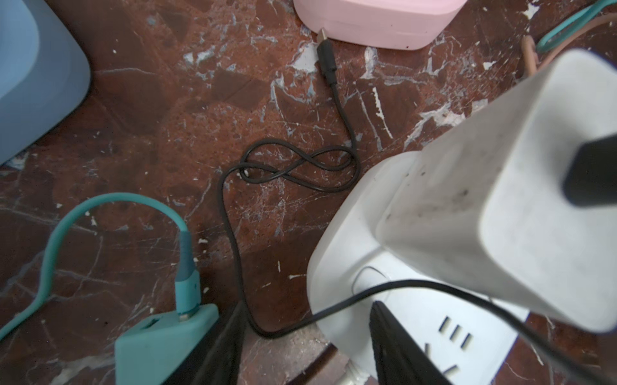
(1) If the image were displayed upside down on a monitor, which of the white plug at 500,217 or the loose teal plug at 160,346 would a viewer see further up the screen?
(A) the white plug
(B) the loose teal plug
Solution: B
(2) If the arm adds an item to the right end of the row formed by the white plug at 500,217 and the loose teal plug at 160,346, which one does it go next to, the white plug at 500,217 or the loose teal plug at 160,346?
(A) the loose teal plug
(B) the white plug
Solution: B
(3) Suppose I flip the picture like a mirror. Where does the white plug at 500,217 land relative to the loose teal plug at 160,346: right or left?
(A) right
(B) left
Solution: B
